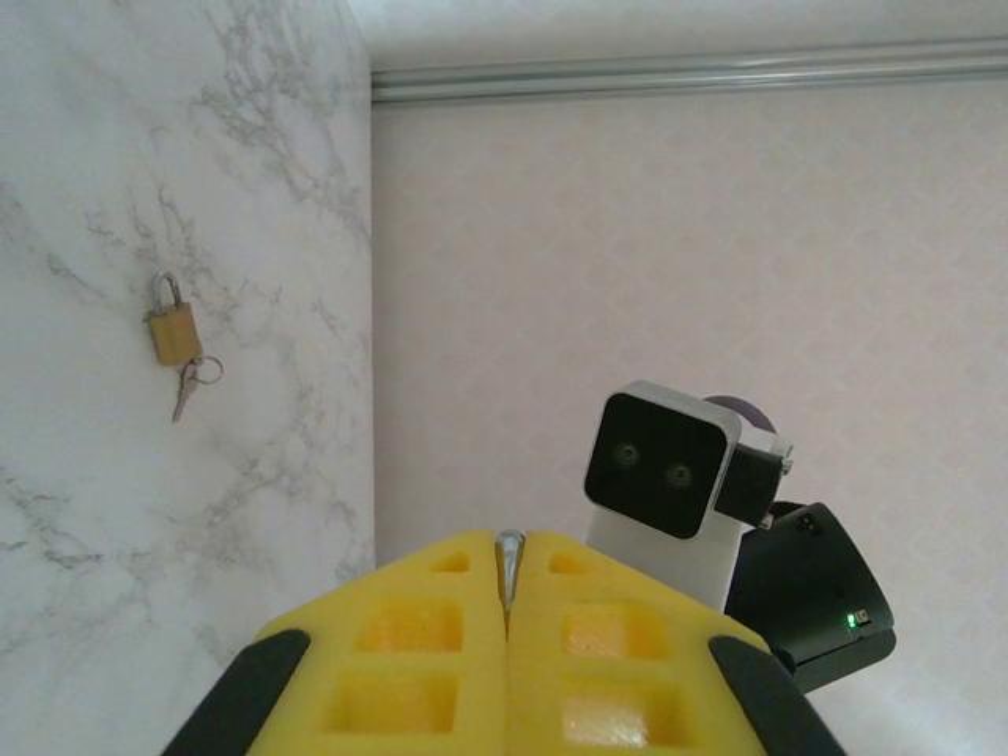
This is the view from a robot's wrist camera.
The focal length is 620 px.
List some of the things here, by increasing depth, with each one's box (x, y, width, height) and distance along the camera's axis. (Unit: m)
brass padlock: [148, 272, 55, 93], 0.285 m
silver key: [172, 361, 28, 61], 0.310 m

